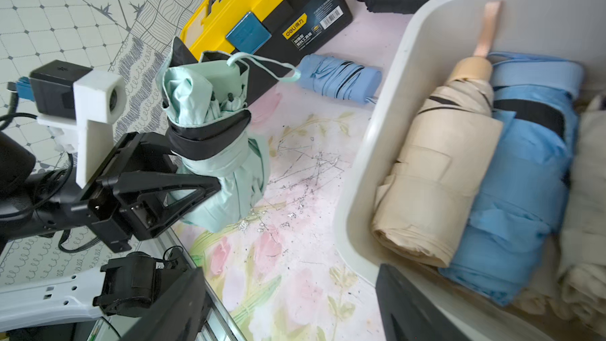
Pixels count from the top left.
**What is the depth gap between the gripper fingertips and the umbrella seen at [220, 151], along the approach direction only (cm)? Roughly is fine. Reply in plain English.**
Moving straight along its axis, the tool tip reaches the level of the umbrella seen at [220, 151] after 11cm.

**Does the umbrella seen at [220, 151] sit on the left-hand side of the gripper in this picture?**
Yes.

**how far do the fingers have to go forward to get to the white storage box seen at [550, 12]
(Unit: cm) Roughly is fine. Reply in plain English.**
The forward distance from the fingertips along the tool axis to the white storage box seen at [550, 12] is 11cm.

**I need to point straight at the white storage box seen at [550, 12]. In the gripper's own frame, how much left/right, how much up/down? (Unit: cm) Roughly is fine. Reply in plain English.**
To line the gripper up with the white storage box seen at [550, 12] in its own frame, it should move 18cm to the right and 10cm up.

